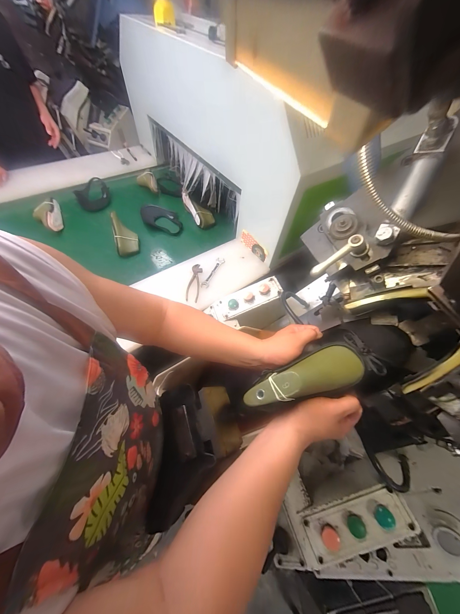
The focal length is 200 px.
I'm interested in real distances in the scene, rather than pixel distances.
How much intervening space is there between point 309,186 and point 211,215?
0.541 m

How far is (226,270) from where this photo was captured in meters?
0.871

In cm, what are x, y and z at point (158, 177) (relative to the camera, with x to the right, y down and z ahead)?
(-45.4, -81.5, 128.4)

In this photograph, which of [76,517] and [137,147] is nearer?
[76,517]

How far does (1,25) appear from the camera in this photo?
37.47 inches

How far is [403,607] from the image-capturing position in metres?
0.567

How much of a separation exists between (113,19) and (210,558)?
92.44 inches

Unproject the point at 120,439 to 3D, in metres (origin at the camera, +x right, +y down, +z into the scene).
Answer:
(-0.138, 0.167, 0.256)

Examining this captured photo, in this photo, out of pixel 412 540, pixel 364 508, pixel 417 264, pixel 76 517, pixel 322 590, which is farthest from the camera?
pixel 322 590

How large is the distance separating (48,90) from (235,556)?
2.119 meters

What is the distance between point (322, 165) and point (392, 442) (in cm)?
78.7

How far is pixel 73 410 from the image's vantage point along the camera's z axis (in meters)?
0.201

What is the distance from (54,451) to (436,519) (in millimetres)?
846

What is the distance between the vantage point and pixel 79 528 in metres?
0.177

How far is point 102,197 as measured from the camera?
1148 mm

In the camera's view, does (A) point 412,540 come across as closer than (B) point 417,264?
No

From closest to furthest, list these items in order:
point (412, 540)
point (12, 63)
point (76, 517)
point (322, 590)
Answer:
point (76, 517) → point (412, 540) → point (322, 590) → point (12, 63)

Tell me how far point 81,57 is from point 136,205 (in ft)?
3.496

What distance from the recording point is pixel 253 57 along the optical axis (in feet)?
0.457

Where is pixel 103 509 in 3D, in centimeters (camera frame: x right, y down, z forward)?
(-12.7, 20.3, 20.4)

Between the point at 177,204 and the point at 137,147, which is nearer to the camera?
the point at 177,204

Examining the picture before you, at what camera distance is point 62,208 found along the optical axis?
1.044 meters

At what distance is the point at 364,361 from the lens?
0.292 metres
